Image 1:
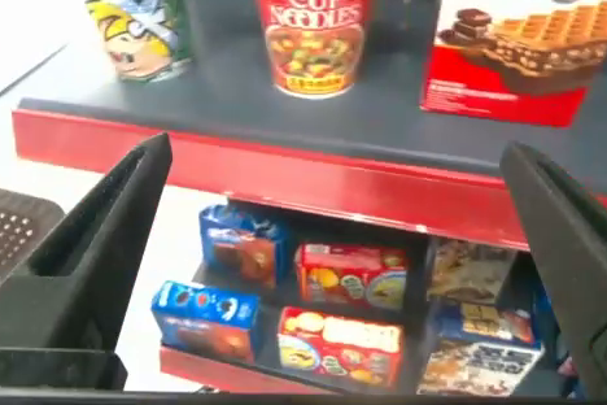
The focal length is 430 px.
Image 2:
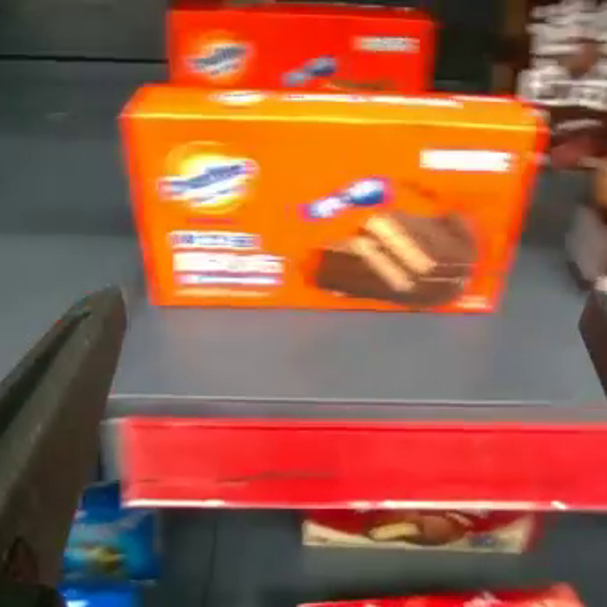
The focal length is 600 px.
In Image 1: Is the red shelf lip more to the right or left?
Right.
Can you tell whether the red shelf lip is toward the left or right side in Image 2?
Left.
